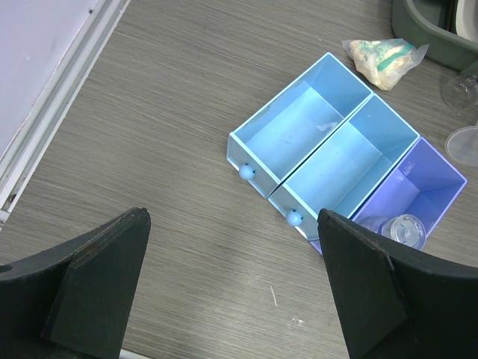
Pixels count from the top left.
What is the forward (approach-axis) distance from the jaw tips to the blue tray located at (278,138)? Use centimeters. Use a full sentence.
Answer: Measured along the approach axis, the fingertips are short of the blue tray located at (278,138) by 20.9cm.
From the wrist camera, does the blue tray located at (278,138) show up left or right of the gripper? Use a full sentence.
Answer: To bring the tool in line with the blue tray located at (278,138), nudge it right.
